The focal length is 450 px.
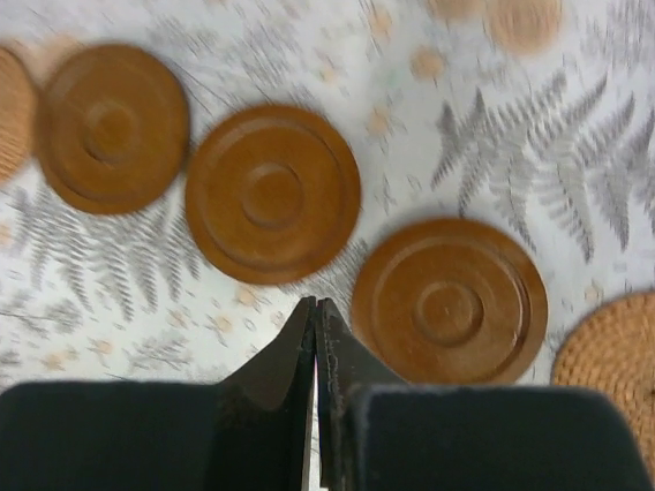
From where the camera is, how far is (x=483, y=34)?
25.6cm

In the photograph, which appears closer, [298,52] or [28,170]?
[298,52]

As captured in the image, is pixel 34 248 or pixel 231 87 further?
pixel 34 248

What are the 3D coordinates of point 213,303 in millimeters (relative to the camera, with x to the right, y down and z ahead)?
(-73, 37, 288)

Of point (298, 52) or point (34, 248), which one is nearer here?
point (298, 52)

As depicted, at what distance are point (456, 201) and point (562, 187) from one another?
0.058m

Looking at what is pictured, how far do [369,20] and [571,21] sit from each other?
11.1 centimetres

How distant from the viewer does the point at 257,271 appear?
10.68 inches

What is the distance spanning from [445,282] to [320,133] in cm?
11.2

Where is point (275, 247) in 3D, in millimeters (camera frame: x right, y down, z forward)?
(-31, 1, 270)

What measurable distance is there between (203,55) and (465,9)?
0.158m

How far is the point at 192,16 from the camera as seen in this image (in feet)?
0.921

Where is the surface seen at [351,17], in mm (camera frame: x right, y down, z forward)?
(14, -134, 267)

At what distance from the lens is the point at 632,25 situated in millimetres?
245

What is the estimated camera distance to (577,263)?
0.255m

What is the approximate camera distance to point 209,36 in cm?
28.0

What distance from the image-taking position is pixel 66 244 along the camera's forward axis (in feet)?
0.990

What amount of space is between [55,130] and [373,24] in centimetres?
21.2

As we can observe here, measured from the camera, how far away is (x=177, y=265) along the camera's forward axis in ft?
0.954

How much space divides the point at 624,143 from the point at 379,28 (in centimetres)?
15.1

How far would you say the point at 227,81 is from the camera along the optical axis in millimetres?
279
